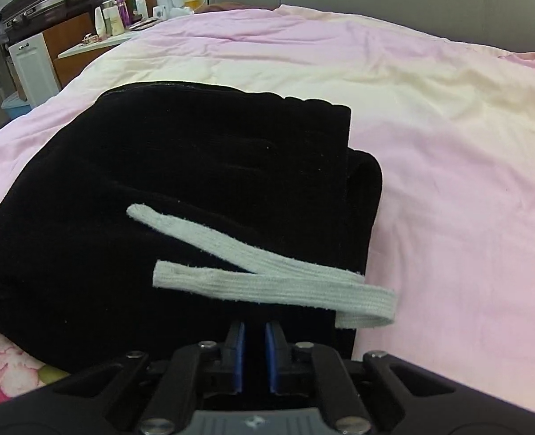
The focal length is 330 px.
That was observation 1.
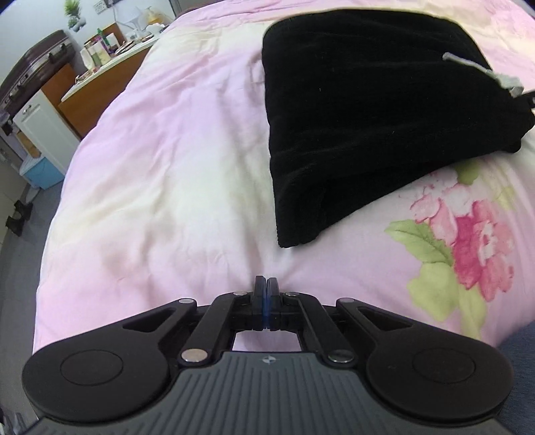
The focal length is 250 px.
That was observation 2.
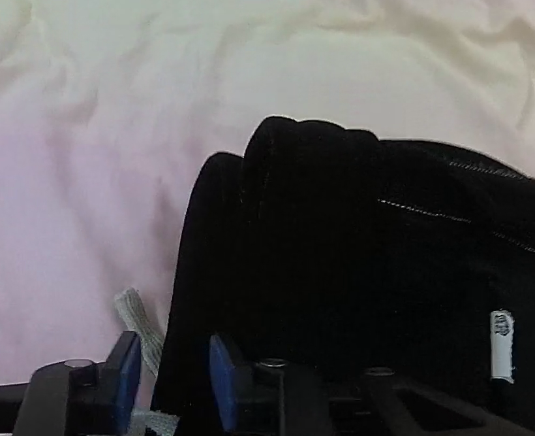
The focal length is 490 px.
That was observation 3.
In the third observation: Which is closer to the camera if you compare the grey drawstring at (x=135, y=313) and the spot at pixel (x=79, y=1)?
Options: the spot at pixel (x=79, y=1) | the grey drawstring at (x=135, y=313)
the grey drawstring at (x=135, y=313)
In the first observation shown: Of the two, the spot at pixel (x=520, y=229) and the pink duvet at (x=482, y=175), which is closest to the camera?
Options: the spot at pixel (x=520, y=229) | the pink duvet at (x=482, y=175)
the spot at pixel (x=520, y=229)
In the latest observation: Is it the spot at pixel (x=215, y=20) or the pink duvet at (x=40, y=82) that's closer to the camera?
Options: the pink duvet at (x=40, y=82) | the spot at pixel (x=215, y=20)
the pink duvet at (x=40, y=82)
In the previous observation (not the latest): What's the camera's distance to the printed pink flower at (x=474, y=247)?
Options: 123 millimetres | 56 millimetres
123 millimetres
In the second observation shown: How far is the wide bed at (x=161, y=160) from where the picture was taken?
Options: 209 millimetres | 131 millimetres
209 millimetres
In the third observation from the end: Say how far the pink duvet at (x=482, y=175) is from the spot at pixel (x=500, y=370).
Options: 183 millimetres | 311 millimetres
183 millimetres
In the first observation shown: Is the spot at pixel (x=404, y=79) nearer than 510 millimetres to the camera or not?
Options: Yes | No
Yes
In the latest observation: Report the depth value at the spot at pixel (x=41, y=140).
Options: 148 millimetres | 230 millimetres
230 millimetres
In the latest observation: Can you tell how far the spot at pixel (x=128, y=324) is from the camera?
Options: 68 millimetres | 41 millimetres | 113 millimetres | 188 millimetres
188 millimetres
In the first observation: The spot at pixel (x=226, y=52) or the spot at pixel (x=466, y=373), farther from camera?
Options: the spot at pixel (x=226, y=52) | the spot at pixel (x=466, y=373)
the spot at pixel (x=226, y=52)
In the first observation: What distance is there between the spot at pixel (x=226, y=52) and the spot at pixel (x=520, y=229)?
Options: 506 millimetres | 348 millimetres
506 millimetres
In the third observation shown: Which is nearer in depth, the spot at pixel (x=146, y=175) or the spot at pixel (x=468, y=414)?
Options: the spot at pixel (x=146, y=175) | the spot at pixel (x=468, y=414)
the spot at pixel (x=468, y=414)
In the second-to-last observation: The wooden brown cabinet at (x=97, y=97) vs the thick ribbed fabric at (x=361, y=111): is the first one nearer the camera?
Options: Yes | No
No
